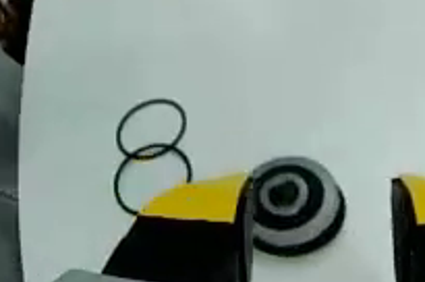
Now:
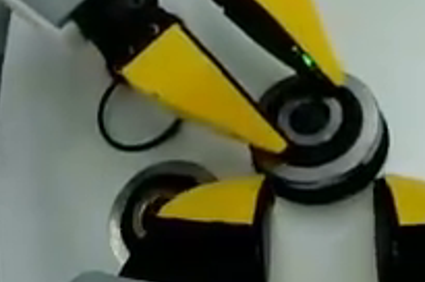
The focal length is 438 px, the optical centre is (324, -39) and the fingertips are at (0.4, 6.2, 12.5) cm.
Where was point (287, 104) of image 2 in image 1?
[267, 183]
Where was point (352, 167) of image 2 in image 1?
[316, 234]
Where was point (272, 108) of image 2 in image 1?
[256, 185]
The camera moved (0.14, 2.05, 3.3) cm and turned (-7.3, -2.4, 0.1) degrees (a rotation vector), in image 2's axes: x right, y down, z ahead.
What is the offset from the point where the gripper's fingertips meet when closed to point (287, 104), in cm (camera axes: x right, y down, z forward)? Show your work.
Same point in image 1: (267, 183)
Lens distortion: too large to triangulate
Estimated depth ≈ 13.1 cm
Right of the camera ≈ -1.2 cm
Down from the camera ≈ 4.5 cm
From the fingertips = (right, down, depth) - fingertips = (-1.2, 4.5, 13.1) - (0.4, 6.2, 12.5) = (-1.6, -1.7, 0.6) cm
If I closed now, would that point be between the fingertips? maybe
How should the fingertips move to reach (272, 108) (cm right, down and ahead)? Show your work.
Same point in image 1: (256, 185)
Lens distortion: too large to triangulate
Estimated depth ≈ 13.1 cm
Right of the camera ≈ -1.6 cm
Down from the camera ≈ 4.6 cm
From the fingertips = (right, down, depth) - fingertips = (-1.6, 4.6, 13.1) - (0.4, 6.2, 12.5) = (-2.0, -1.6, 0.6) cm
If I closed now, would that point be between the fingertips? maybe
